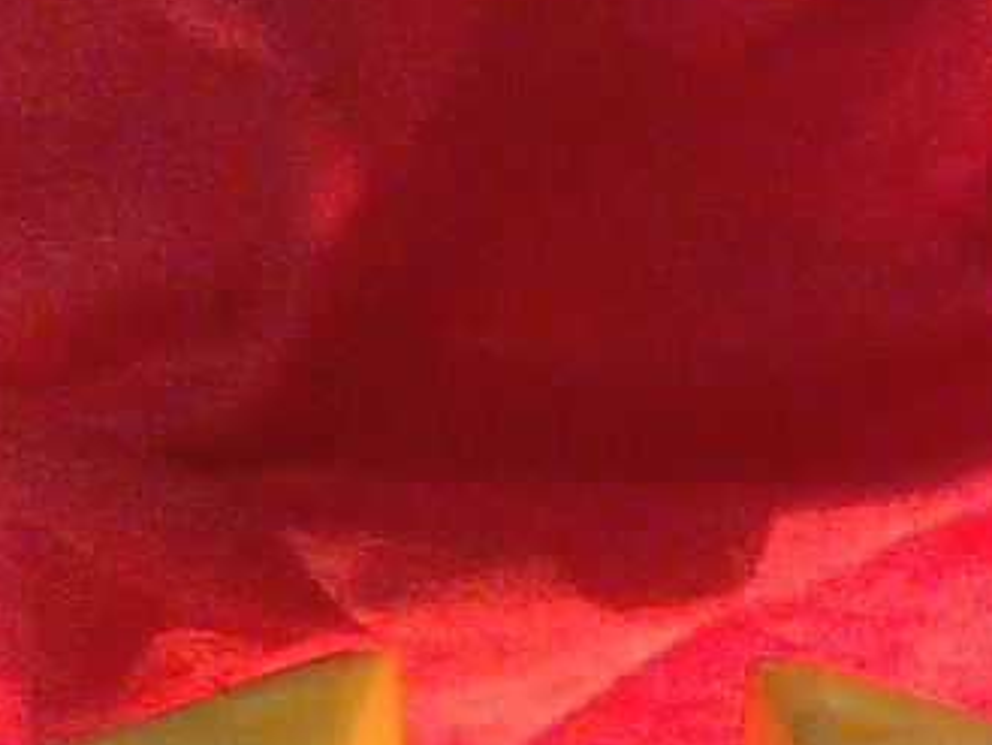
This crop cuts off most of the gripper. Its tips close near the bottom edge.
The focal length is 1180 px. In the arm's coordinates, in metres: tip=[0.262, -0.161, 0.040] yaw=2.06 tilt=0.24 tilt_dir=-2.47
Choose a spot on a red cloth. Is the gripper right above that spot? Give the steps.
Red cloth: at (387, 107)
Going straight down, the gripper lands at: (576, 619)
Offset right in the picture ≈ -0.016 m
Offset up in the picture ≈ 0.046 m
Picture right, in the arm's axes = (cos(yaw), sin(yaw)) = (cos(2.06), sin(2.06)) = (-0.470, 0.883)
Picture up, in the arm's axes = (-sin(yaw), cos(yaw)) = (-0.883, -0.470)
Move = offset right × picture right + offset up × picture up = -0.016 × (-0.470, 0.883) + 0.046 × (-0.883, -0.470) = (-0.033, -0.036) m
Goal = tip + move = (0.262, -0.161) + (-0.033, -0.036) = (0.229, -0.197) m
Distance to move = √((-0.033)² + (-0.036)²) = 0.049 m
Lined up (within 0.02 m)? 0.049 ≥ 0.02, so no
